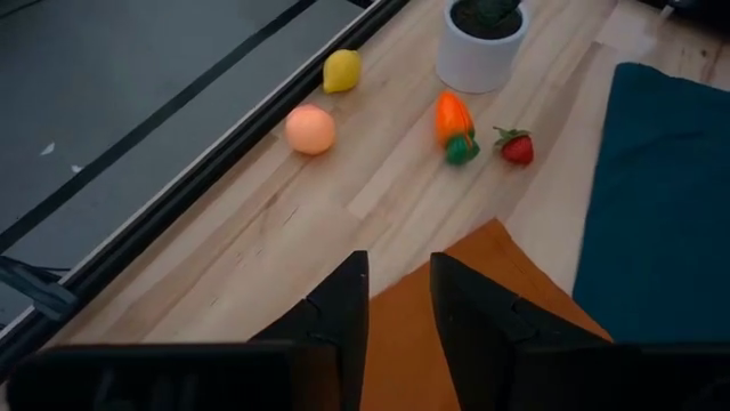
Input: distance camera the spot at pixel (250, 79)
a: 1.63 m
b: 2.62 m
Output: a
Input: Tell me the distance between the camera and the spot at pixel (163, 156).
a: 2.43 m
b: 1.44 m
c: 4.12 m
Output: b
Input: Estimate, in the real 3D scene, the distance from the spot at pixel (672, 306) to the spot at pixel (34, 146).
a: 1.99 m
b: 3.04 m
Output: a
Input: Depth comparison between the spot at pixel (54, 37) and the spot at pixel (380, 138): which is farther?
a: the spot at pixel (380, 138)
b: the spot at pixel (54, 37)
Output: b
